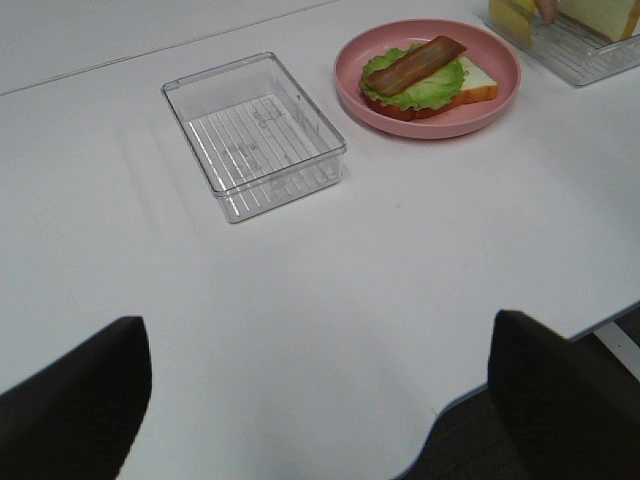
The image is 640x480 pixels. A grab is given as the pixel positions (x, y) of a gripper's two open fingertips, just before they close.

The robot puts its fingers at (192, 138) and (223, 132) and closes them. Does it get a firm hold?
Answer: No

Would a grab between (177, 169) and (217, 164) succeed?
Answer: Yes

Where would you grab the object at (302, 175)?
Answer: [[284, 126], [328, 111]]

